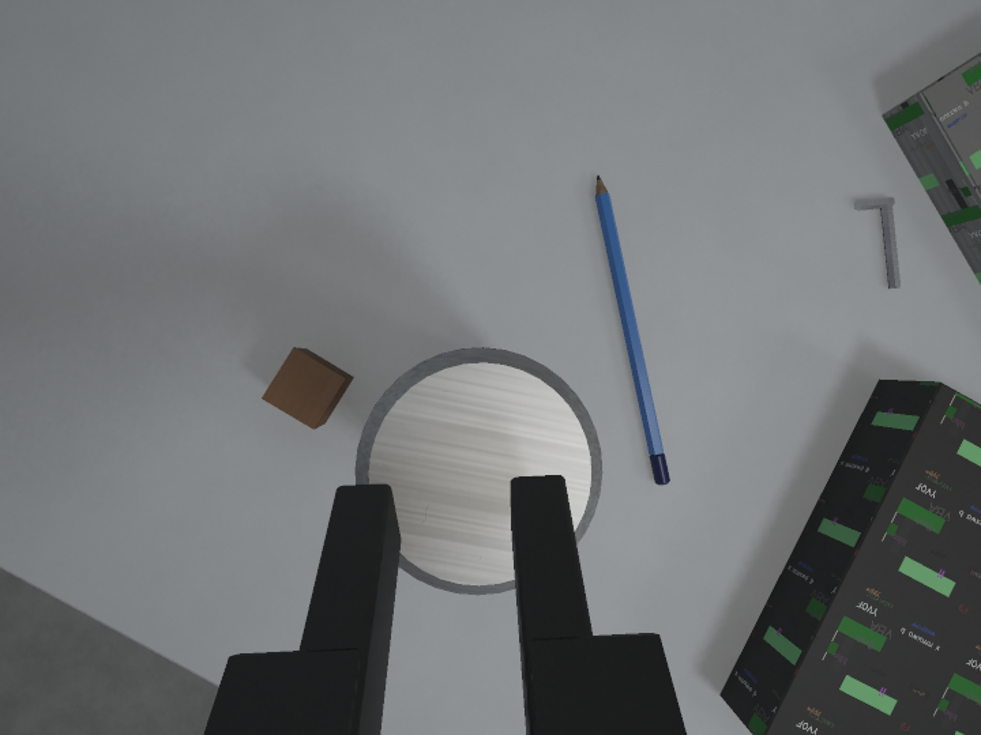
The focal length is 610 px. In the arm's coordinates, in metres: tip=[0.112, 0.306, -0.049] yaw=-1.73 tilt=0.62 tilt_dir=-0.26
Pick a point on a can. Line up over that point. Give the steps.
Can: at (472, 458)
Where the gripper would land, going straight down: (452, 500)
Error right in the picture ≈ 0.006 m
Error up in the picture ≈ 0.011 m
Picture right, in the arm's axes = (cos(yaw), sin(yaw)) = (cos(-1.73), sin(-1.73)) = (-0.159, -0.987)
Picture up, in the arm's axes = (-sin(yaw), cos(yaw)) = (0.987, -0.159)
Move = error right · picture right + error up · picture up = 0.006 · (-0.159, -0.987) + 0.011 · (0.987, -0.159) = (0.010, -0.008) m
New position = tip + move = (0.112, 0.306) + (0.010, -0.008) = (0.122, 0.298) m
Length of the move = √(0.010² + (-0.008)²) = 0.013 m
Lined up before the move (within 0.02 m)? 0.013 < 0.02, so yes
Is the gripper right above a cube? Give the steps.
Cube: at (307, 387)
Where the gripper would land, going straight down: (452, 500)
Error right in the picture ≈ -0.056 m
Error up in the picture ≈ 0.028 m
Picture right, in the arm's axes = (cos(yaw), sin(yaw)) = (cos(-1.73), sin(-1.73)) = (-0.159, -0.987)
Picture up, in the arm's axes = (-sin(yaw), cos(yaw)) = (0.987, -0.159)
Move = error right · picture right + error up · picture up = -0.056 · (-0.159, -0.987) + 0.028 · (0.987, -0.159) = (0.037, 0.051) m
New position = tip + move = (0.112, 0.306) + (0.037, 0.051) = (0.149, 0.357) m
Length of the move = √(0.037² + 0.051²) = 0.063 m
Lined up (within 0.02 m)? 0.063 ≥ 0.02, so no
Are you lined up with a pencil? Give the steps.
Pencil: at (631, 334)
Where the gripper would land, going straight down: (452, 500)
Error right in the picture ≈ 0.086 m
Error up in the picture ≈ 0.044 m
Picture right, in the arm's axes = (cos(yaw), sin(yaw)) = (cos(-1.73), sin(-1.73)) = (-0.159, -0.987)
Picture up, in the arm's axes = (-sin(yaw), cos(yaw)) = (0.987, -0.159)
Move = error right · picture right + error up · picture up = 0.086 · (-0.159, -0.987) + 0.044 · (0.987, -0.159) = (0.030, -0.092) m
New position = tip + move = (0.112, 0.306) + (0.030, -0.092) = (0.142, 0.214) m
Length of the move = √(0.030² + (-0.092)²) = 0.097 m
Lined up (within 0.02 m)? 0.097 ≥ 0.02, so no
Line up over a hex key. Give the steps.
Hex key: at (887, 234)
Where the gripper would land, going straight down: (452, 500)
Error right in the picture ≈ 0.213 m
Error up in the picture ≈ 0.086 m
Picture right, in the arm's axes = (cos(yaw), sin(yaw)) = (cos(-1.73), sin(-1.73)) = (-0.159, -0.987)
Picture up, in the arm's axes = (-sin(yaw), cos(yaw)) = (0.987, -0.159)
Move = error right · picture right + error up · picture up = 0.213 · (-0.159, -0.987) + 0.086 · (0.987, -0.159) = (0.051, -0.224) m
New position = tip + move = (0.112, 0.306) + (0.051, -0.224) = (0.163, 0.082) m
Length of the move = √(0.051² + (-0.224)²) = 0.230 m
Lined up before the move (within 0.02 m)? 0.230 ≥ 0.02, so no
